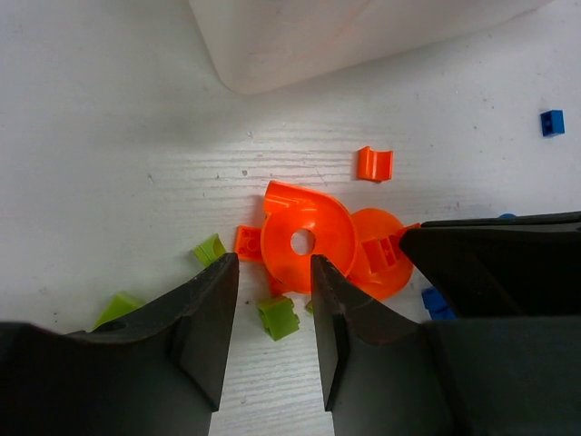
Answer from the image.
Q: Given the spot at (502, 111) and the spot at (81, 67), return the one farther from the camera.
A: The spot at (502, 111).
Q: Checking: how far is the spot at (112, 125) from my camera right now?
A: About 15.7 cm.
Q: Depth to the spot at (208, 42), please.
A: About 16.0 cm.
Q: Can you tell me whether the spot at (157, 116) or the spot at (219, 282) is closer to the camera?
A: The spot at (219, 282).
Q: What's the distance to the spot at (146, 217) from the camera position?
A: About 16.0 cm.
